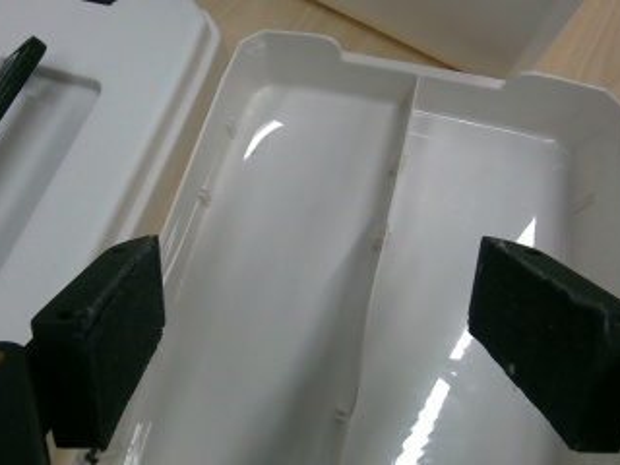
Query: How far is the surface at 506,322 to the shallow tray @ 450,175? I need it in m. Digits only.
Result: 0.127
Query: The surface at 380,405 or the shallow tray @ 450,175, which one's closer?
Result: surface at 380,405
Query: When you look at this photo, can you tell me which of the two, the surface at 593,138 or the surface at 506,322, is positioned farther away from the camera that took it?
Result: surface at 593,138
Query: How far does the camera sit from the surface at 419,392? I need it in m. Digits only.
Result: 0.172
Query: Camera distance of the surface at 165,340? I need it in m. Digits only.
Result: 0.176
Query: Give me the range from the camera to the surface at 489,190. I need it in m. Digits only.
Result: 0.203
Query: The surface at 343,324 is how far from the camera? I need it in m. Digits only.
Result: 0.180
